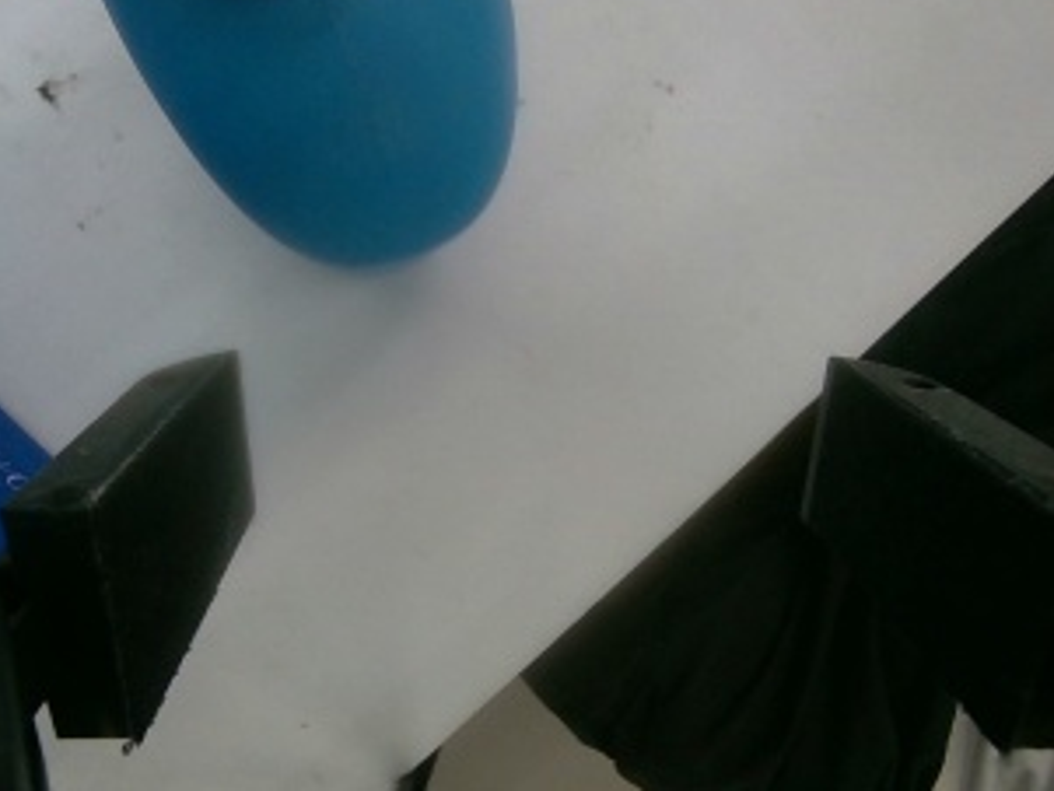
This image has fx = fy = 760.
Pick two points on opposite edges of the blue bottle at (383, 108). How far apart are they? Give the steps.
True span ≈ 4.8 cm
Opposite edges: (162, 108), (512, 108)
Span in the image = 512 - 162 = 350 px
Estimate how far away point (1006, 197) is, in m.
0.28
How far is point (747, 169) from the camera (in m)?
0.27
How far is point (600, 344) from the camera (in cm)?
27.0
